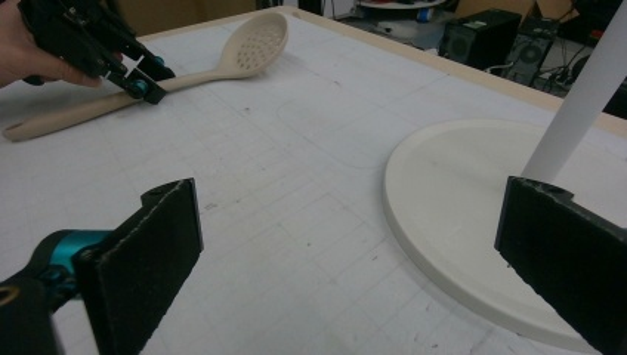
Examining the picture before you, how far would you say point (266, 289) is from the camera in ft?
0.64

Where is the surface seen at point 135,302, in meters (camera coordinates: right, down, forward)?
(-0.035, 0.024, 0.062)

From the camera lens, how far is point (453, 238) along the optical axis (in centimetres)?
20.2

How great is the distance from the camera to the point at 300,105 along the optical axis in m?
0.36

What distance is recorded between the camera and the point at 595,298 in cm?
6.5

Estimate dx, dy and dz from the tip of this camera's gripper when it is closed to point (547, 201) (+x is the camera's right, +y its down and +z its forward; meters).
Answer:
(0.046, -0.001, -0.038)

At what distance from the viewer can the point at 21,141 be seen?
0.32 m

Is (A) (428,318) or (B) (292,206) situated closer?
(A) (428,318)

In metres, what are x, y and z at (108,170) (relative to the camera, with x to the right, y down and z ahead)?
(-0.180, -0.005, 0.281)

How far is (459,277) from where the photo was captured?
7.21 inches

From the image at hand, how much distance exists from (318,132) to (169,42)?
0.36 meters

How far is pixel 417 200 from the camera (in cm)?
22.9

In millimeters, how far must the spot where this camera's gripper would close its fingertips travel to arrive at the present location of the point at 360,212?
130

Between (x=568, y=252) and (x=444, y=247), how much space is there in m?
0.13

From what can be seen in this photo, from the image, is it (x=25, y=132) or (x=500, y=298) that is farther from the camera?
(x=25, y=132)

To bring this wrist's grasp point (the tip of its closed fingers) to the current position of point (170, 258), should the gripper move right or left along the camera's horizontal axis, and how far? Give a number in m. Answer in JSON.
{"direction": "left", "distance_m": 0.042}

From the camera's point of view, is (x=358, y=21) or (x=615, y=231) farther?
(x=358, y=21)

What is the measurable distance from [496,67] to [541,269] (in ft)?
5.52

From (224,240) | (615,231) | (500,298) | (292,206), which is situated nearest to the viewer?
(615,231)

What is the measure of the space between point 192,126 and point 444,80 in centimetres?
30.3

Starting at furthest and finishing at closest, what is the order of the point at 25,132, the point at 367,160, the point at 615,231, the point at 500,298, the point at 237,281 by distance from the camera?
the point at 25,132 > the point at 367,160 > the point at 237,281 > the point at 500,298 > the point at 615,231

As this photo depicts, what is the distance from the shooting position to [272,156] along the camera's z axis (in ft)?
0.96

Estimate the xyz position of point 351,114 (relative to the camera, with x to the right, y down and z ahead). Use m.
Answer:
(0.040, -0.066, 0.343)

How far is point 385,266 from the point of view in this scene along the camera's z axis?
203 mm

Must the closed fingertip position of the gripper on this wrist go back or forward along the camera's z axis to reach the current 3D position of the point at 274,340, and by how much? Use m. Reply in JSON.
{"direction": "forward", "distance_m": 0.059}

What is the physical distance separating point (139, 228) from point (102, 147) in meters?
0.30

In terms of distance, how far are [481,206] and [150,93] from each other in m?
0.34
